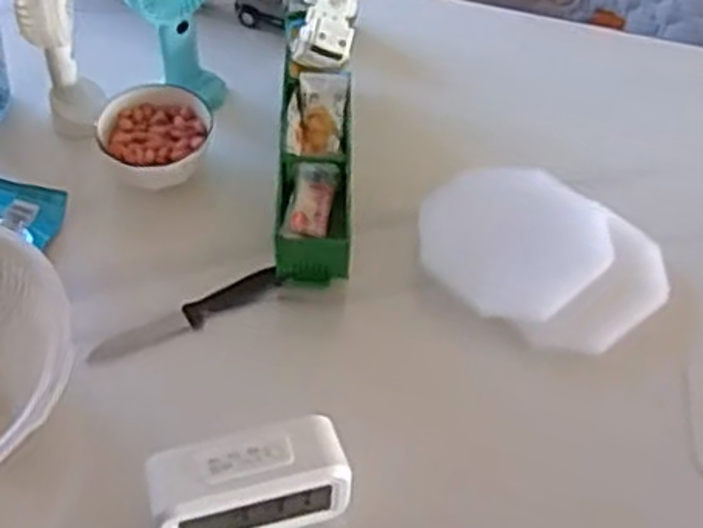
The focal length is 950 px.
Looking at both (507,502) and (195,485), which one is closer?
(195,485)

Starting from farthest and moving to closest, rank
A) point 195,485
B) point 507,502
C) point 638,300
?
1. point 638,300
2. point 507,502
3. point 195,485

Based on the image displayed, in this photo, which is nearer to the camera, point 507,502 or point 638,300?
point 507,502

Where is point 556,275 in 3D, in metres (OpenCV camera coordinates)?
(0.161, 0.007, 0.803)

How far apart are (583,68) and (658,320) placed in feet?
0.952

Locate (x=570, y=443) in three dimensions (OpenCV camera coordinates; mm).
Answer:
(158, 131, 759)

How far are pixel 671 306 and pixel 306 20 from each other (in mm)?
395

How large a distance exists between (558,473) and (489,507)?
0.192ft

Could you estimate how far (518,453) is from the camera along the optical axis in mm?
757

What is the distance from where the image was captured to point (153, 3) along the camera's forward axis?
2.814ft

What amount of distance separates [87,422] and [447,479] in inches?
11.43

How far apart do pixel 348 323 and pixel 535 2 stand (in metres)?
0.546

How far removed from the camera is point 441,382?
0.813m

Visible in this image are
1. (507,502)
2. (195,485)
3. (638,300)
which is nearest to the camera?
(195,485)

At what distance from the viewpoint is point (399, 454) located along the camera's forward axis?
76.9 centimetres

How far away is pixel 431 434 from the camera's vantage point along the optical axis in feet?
2.566

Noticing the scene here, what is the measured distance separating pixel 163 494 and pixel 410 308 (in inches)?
12.39

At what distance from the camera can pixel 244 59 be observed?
115.3 cm

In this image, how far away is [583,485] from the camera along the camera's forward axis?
735mm

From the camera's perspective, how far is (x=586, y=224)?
2.735ft

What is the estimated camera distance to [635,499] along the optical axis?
0.727m

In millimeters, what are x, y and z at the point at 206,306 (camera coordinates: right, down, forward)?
(-124, 35, 803)
